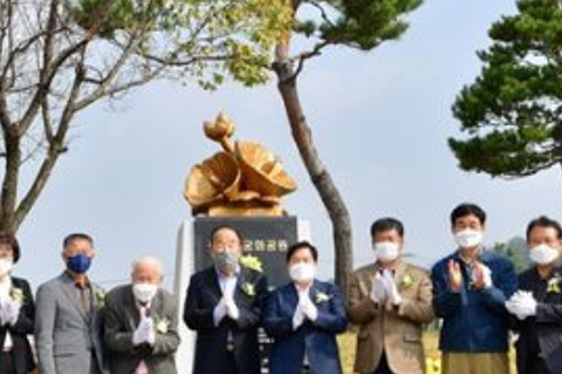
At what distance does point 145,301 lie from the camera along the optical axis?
6.28 metres

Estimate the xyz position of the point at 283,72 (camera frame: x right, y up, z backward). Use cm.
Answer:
(3, 199, -1873)

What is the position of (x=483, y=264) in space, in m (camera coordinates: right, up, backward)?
(1.17, -0.45, -6.18)

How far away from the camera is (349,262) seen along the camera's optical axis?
19.0m

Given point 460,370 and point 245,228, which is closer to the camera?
point 460,370

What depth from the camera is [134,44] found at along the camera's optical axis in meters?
10.7

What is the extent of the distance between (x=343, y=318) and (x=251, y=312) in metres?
0.55

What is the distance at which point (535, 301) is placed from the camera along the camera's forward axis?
5881 millimetres

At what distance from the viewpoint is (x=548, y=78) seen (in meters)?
22.4

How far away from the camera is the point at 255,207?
908cm

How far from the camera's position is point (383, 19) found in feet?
57.4

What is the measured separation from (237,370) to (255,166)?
3189 mm

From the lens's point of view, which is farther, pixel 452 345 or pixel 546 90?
pixel 546 90

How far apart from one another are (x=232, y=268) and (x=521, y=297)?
1.69 m

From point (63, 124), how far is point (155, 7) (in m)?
1.50

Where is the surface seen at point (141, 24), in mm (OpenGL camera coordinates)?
(-1396, 1613, -10663)

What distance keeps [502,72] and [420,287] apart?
17.2 m

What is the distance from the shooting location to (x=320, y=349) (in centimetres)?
616

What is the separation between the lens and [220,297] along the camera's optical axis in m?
6.31

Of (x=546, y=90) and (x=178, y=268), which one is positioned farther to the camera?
(x=546, y=90)

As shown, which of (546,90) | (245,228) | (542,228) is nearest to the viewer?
(542,228)

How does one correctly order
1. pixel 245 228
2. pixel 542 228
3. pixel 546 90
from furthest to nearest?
pixel 546 90 → pixel 245 228 → pixel 542 228

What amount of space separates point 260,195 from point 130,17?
276cm
